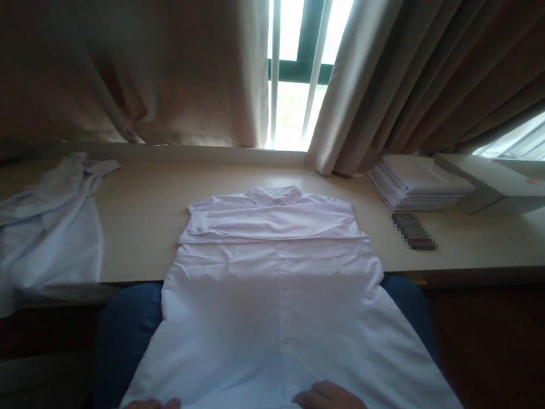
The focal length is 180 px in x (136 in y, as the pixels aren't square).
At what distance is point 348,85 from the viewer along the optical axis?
19.21 inches

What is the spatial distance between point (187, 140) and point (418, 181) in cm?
88.8

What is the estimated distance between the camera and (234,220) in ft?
1.739

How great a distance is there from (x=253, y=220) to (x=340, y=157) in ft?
1.459

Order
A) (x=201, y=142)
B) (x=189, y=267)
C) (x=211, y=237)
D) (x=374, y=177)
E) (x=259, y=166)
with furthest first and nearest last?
(x=259, y=166), (x=201, y=142), (x=374, y=177), (x=211, y=237), (x=189, y=267)

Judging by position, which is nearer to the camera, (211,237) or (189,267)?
(189,267)

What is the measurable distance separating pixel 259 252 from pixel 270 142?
636 mm

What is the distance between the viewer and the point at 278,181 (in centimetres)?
91.3

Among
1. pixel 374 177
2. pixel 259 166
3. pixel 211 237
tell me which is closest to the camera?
pixel 211 237

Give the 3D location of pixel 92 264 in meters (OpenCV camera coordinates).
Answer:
(-0.399, 0.179, 0.434)

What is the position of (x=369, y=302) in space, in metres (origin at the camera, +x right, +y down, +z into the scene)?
(0.204, 0.275, 0.362)

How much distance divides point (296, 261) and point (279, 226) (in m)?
0.133

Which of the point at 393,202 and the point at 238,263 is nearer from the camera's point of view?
the point at 238,263

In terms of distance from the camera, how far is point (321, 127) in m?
0.634

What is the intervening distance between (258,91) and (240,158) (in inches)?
13.51

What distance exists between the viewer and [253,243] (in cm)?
46.6

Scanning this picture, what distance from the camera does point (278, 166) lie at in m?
0.851

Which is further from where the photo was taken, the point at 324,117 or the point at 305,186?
the point at 305,186

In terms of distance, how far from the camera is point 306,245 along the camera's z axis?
46.2cm

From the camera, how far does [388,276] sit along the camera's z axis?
400 mm

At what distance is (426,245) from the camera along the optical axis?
452 mm

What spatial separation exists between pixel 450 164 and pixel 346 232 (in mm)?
606

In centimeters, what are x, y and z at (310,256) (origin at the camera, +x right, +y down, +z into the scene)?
(9.6, 17.2, 44.2)
